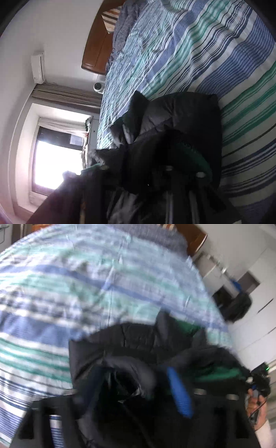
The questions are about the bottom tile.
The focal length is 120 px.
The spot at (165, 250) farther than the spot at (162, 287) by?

Approx. 452 mm.

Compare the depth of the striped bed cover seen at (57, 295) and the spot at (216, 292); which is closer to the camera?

The striped bed cover seen at (57, 295).

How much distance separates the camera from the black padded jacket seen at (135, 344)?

Approx. 260 mm.

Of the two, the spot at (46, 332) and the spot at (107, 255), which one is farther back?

The spot at (107, 255).

